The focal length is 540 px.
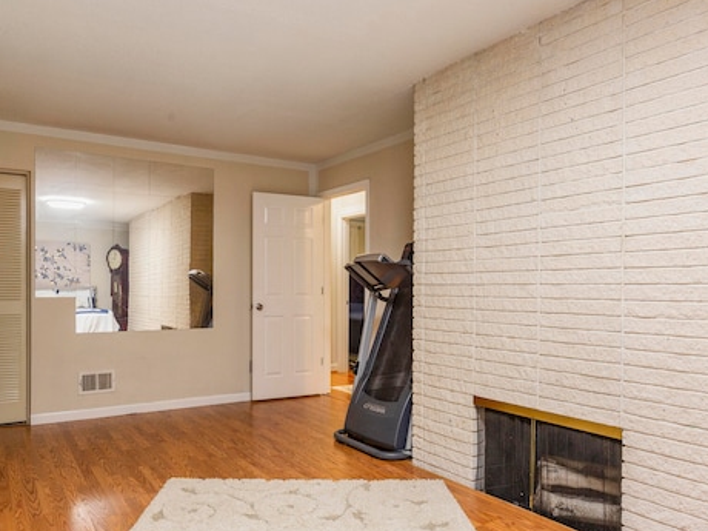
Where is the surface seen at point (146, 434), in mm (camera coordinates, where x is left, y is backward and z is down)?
(1576, -3964, 1288)

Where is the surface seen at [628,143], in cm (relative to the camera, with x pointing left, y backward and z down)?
(-118, -250, -52)

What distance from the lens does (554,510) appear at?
9.04 feet

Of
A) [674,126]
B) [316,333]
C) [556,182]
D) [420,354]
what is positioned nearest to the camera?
[674,126]

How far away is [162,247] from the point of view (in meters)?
4.77

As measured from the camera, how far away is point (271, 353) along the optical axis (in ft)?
17.8

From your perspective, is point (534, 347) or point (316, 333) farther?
point (316, 333)

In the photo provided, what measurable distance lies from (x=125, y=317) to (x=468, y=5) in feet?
11.9

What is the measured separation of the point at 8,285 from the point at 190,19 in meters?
2.87

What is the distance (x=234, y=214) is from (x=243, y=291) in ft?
2.53

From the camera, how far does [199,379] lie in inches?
198

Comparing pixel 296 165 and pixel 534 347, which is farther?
pixel 296 165

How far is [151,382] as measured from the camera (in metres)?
4.77

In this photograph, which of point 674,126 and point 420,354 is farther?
point 420,354

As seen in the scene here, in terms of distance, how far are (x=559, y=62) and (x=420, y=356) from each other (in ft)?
5.96

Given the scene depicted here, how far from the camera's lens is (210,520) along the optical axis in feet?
8.10

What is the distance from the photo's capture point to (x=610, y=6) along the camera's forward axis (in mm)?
2593

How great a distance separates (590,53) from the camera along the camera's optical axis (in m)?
2.66

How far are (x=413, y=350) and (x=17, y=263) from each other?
10.7ft

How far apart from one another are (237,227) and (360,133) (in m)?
1.55

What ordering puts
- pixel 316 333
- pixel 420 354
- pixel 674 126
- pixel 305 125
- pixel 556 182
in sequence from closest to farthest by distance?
pixel 674 126 → pixel 556 182 → pixel 420 354 → pixel 305 125 → pixel 316 333

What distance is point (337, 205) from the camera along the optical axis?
24.1 ft

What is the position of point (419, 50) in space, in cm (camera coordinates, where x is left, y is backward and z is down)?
(-36, -316, -121)
